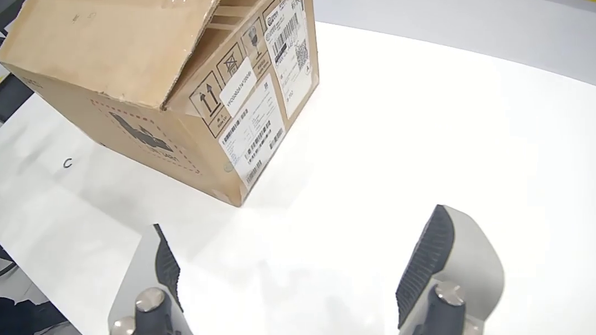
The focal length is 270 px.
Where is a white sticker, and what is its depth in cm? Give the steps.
Pixel: (285, 37)
Endpoints: (283, 1), (294, 111)
Span in pixels = √((294 - 283)² + (111 - 1)²) = 111 px
Physical span ≈ 12.9 cm
Distance from the camera = focal length × physical span / span in pixels = 270 × 12.9 / 111 = 31.4 cm
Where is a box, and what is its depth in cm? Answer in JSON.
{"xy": [182, 60], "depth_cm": 19.7}
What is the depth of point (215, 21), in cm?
23.1
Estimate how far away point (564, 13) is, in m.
1.342
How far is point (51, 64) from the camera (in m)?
0.237
